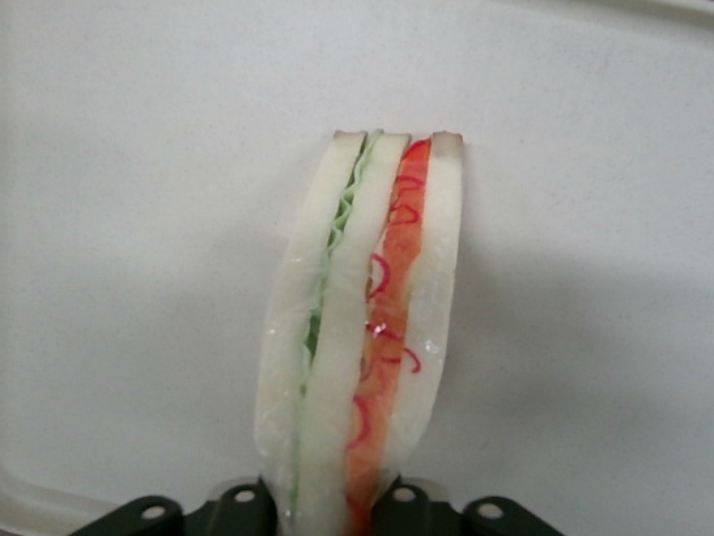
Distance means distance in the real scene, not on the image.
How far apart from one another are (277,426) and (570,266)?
12.8 centimetres

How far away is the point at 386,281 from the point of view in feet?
0.433

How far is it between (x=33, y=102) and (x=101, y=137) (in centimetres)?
2.9

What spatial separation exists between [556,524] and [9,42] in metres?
0.292

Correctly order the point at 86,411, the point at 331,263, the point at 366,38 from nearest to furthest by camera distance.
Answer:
the point at 331,263 < the point at 366,38 < the point at 86,411

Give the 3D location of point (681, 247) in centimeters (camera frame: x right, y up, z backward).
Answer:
(12.1, 0.8, -18.3)

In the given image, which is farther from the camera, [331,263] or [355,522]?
[331,263]

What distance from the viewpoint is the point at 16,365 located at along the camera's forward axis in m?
0.228

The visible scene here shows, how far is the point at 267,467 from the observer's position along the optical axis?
12.0 cm

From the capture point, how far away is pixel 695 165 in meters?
0.177

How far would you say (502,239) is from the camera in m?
0.190

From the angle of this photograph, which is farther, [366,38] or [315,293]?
[366,38]

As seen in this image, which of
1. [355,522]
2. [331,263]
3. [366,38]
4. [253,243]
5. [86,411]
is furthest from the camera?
[86,411]

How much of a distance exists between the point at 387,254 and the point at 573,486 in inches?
5.75

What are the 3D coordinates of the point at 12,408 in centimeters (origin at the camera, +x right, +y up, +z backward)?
(-15.6, -6.4, -23.3)

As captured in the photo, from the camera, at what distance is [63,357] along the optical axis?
0.224 m

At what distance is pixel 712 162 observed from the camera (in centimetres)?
17.6

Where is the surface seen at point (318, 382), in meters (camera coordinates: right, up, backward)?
(-0.009, -0.028, -0.121)

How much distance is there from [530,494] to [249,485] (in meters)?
0.142

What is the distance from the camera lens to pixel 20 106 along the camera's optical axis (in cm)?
20.2

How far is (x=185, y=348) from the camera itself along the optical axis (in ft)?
0.709

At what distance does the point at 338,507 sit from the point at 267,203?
0.121 m

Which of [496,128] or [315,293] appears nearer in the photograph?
[315,293]
